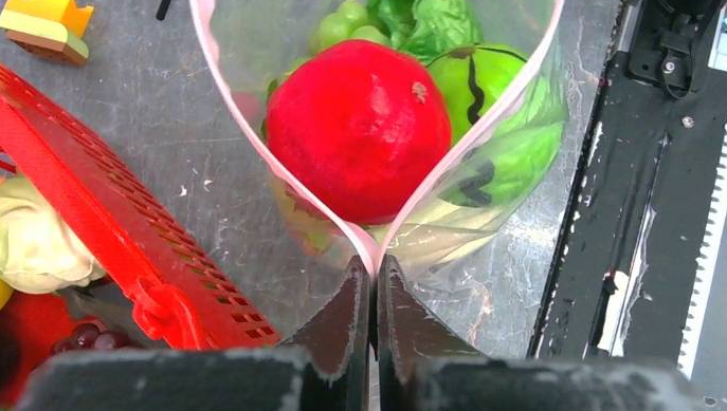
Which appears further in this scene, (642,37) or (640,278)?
(642,37)

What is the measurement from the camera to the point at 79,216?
7.99 inches

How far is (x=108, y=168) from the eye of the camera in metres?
0.358

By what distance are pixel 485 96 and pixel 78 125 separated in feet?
1.230

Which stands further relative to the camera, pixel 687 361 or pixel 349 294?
pixel 687 361

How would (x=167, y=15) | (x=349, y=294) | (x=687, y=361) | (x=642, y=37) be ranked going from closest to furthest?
(x=349, y=294) < (x=687, y=361) < (x=642, y=37) < (x=167, y=15)

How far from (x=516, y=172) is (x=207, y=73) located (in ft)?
1.228

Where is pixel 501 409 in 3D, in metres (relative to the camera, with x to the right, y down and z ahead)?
(0.009, 0.014, 0.031)

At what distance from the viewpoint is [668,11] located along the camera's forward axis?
422 millimetres

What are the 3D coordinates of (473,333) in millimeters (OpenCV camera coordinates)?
(97, 113, 399)

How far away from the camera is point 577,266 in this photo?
0.400m

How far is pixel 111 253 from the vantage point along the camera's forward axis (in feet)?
0.648

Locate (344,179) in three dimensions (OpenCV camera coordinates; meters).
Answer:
(-0.007, -0.009, 0.165)

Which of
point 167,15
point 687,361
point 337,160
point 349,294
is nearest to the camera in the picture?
point 349,294

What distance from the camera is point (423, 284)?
1.346 ft

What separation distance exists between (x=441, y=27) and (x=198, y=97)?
31.4cm

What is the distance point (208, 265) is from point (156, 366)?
36.9 cm

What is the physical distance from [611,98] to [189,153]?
1.350 feet

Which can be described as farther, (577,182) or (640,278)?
(577,182)

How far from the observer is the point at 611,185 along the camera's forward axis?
0.410 meters

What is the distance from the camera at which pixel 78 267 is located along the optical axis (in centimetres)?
31.8

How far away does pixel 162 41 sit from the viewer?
484 mm

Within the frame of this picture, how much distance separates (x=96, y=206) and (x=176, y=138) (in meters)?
0.272
